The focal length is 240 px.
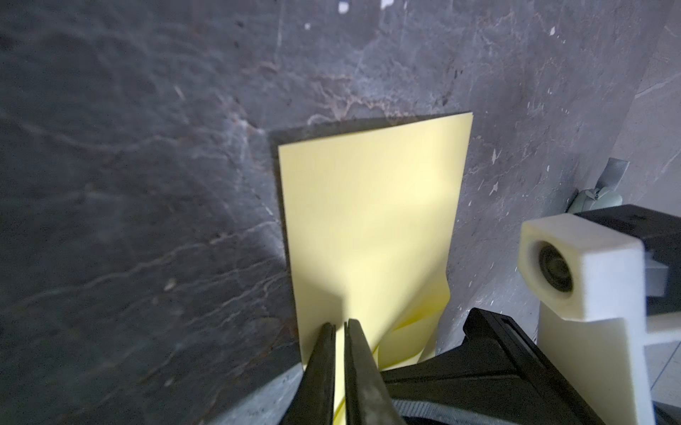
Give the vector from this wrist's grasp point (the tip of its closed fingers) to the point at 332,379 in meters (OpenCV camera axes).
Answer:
(-0.002, 0.001, -0.020)

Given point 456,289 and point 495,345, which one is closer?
point 495,345

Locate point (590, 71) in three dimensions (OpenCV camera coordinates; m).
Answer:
(0.224, -0.109, 0.212)

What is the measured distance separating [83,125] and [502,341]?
178mm

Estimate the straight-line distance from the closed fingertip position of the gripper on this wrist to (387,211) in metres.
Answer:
0.05

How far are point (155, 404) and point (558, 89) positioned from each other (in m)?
0.27

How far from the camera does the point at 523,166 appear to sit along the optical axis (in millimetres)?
177

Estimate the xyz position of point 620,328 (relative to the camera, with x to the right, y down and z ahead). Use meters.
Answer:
(0.100, 0.042, 0.085)

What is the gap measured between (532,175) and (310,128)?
0.707 ft

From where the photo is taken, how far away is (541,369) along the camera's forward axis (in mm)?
115

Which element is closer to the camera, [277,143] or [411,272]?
[277,143]

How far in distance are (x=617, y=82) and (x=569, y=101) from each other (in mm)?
185

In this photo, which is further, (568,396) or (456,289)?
(456,289)

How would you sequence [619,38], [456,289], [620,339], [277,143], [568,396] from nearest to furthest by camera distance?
[277,143] < [620,339] < [568,396] < [456,289] < [619,38]

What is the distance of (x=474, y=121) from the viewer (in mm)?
116

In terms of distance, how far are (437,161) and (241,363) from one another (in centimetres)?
10.3

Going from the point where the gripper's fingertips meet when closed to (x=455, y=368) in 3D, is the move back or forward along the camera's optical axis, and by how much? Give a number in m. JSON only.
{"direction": "forward", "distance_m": 0.023}

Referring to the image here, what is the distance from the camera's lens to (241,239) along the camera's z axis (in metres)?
0.06

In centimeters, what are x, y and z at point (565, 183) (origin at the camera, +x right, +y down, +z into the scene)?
(27.0, -2.0, 28.4)

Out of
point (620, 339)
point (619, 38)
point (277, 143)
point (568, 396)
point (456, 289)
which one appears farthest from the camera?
point (619, 38)

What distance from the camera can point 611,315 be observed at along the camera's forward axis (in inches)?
3.21

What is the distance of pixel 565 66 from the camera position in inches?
6.68

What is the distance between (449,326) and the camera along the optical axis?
18.3 centimetres

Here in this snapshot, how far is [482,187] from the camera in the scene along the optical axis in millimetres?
144

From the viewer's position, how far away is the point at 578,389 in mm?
107

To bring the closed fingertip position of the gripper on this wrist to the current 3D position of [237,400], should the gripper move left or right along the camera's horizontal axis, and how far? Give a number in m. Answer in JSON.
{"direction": "left", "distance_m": 0.033}

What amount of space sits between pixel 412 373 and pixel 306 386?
0.08m
